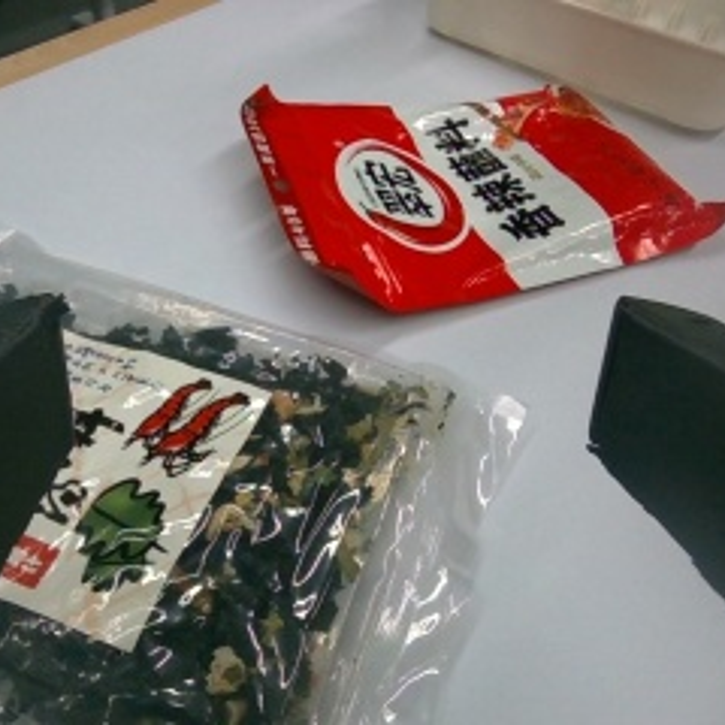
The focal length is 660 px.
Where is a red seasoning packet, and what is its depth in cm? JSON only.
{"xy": [469, 203], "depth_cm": 33.6}
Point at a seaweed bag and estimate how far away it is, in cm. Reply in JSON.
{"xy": [237, 581], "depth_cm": 18.8}
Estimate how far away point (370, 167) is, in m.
0.343
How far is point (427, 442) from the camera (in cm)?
23.9
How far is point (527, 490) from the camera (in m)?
0.238
